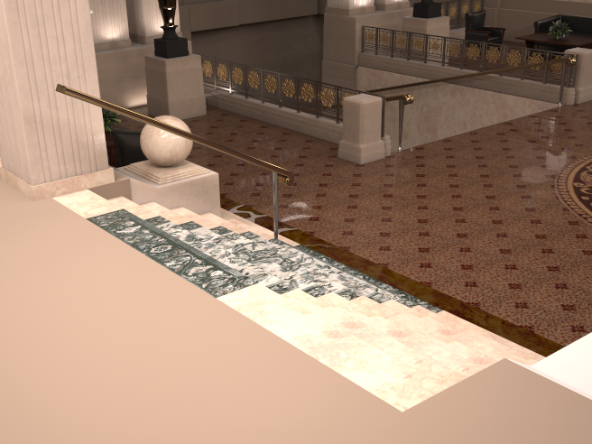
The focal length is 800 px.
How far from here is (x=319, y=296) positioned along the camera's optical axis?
5431mm

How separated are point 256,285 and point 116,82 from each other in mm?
9370

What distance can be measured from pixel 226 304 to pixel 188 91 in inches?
341

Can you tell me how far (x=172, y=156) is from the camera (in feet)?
24.7

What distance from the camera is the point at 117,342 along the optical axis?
171 inches

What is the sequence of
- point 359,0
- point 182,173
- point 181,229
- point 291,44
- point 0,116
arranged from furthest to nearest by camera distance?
point 291,44 > point 359,0 > point 182,173 > point 0,116 > point 181,229

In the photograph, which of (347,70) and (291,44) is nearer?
(347,70)

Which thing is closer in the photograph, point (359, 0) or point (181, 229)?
point (181, 229)

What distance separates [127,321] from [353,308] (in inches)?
60.1

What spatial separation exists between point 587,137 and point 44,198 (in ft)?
26.3

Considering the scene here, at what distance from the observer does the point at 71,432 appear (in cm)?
357

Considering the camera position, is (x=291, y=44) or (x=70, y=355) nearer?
(x=70, y=355)

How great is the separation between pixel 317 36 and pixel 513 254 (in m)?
18.8

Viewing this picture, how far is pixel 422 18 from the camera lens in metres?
16.2

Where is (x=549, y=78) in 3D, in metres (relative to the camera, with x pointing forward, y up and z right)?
(15.35, 2.67, 4.73)

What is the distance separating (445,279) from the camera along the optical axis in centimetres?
728

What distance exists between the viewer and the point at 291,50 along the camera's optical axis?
986 inches

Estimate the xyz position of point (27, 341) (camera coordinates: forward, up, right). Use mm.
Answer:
(4364, -668, -1504)

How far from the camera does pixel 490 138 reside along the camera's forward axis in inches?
456

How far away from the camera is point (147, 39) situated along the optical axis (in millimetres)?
13967

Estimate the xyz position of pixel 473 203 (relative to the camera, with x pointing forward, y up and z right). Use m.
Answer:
(9.12, 0.20, 2.00)

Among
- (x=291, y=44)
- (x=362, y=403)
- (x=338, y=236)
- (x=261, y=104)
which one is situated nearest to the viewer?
(x=362, y=403)

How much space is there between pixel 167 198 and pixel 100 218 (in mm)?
1291
